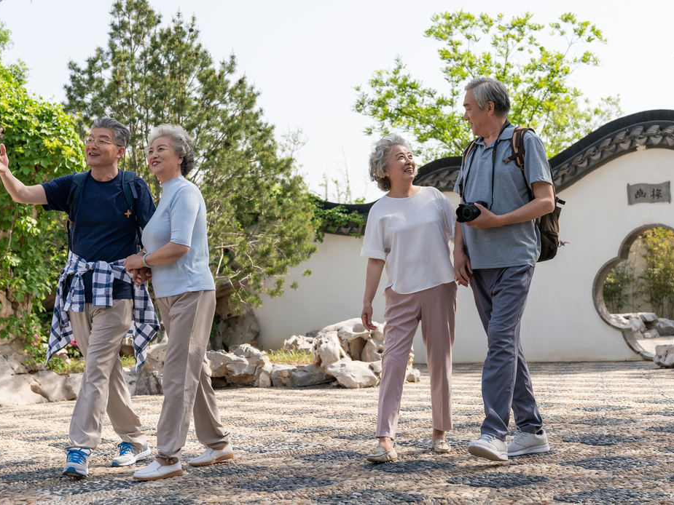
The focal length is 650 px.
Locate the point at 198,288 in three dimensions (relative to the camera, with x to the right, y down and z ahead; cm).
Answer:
(-56, 15, 260)

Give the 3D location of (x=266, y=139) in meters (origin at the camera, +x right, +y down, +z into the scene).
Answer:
(-0.99, -1.59, 9.06)

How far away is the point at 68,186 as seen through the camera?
9.52 ft

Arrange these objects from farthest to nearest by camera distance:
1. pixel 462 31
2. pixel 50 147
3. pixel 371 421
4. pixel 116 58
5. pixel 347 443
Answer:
pixel 462 31 > pixel 116 58 > pixel 50 147 > pixel 371 421 > pixel 347 443

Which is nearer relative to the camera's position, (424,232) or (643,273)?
(424,232)

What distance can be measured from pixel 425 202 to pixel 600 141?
274 inches

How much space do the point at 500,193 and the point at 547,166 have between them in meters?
0.21

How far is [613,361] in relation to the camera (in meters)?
8.77

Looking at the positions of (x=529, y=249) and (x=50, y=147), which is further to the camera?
(x=50, y=147)

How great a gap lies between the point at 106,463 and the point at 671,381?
4948 mm

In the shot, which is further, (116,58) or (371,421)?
(116,58)

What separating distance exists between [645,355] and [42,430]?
734 cm

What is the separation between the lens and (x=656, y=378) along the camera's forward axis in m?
6.20

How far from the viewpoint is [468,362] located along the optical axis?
32.2ft

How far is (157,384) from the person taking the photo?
6621 millimetres

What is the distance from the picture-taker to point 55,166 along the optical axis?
239 inches

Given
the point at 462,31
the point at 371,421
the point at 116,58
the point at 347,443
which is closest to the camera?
the point at 347,443

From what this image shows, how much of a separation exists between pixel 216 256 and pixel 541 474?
6953 millimetres

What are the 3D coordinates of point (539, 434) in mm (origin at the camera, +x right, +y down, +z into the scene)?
(820, 736, 2628)

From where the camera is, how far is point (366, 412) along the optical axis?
14.6ft

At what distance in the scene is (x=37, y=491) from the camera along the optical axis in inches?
91.9

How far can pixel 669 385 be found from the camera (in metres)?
5.46

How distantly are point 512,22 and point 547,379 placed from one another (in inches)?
465
